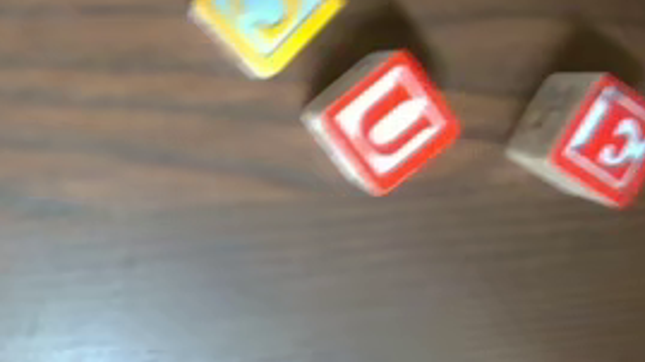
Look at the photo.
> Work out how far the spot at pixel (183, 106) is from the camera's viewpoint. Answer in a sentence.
The camera is 242 millimeters from the spot at pixel (183, 106).
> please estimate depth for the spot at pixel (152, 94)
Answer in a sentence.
It's roughly 239 millimeters from the lens.
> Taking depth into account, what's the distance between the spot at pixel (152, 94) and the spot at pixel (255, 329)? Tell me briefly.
84 millimeters
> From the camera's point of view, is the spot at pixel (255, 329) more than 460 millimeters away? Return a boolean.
false
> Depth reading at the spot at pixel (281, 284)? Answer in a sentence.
The camera is 255 millimeters from the spot at pixel (281, 284).
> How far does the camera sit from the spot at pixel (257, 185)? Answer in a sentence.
It's roughly 250 millimeters from the lens.
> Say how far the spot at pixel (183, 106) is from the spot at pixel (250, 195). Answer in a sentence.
I'd say 35 millimeters.
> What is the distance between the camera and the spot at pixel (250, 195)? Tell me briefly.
Depth: 250 millimeters.
